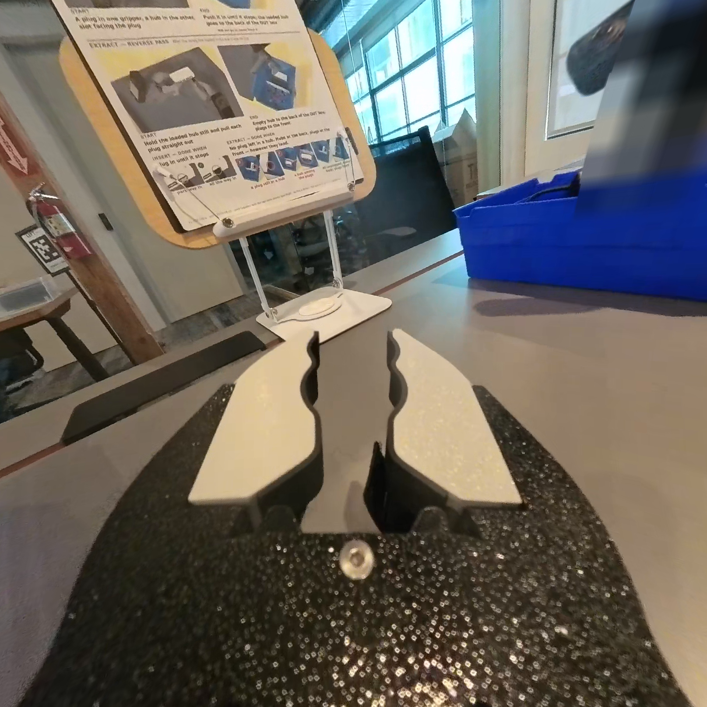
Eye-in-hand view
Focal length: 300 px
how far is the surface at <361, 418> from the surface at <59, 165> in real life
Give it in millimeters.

About 3825 mm, straight-line.

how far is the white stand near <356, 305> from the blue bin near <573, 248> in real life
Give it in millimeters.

About 286 mm, straight-line.

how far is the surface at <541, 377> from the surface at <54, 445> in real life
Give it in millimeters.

About 512 mm, straight-line.

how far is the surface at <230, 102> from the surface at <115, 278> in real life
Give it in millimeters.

About 2186 mm, straight-line.

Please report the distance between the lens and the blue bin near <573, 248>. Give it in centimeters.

33.1 cm.

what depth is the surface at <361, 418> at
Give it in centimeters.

It's 25.2 cm away.

